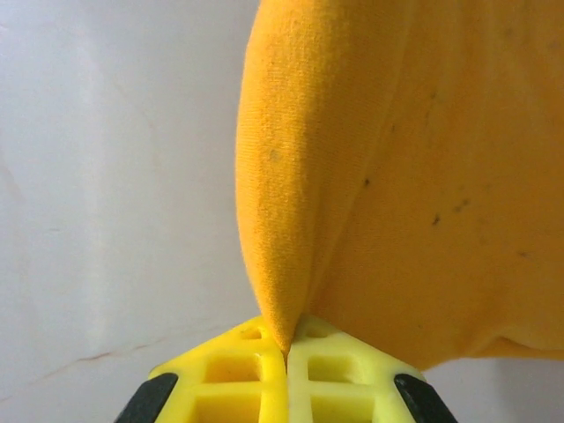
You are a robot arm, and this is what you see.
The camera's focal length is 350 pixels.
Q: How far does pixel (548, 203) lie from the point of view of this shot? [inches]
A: 6.1 inches.
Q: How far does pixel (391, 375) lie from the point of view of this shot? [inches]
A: 2.5 inches.
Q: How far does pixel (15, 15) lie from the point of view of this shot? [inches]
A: 6.0 inches.
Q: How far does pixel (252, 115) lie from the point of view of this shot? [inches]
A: 3.1 inches.
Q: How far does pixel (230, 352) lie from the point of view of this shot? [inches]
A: 2.9 inches.
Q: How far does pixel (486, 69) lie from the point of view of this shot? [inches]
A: 5.7 inches.
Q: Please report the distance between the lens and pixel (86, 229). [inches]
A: 6.1 inches.
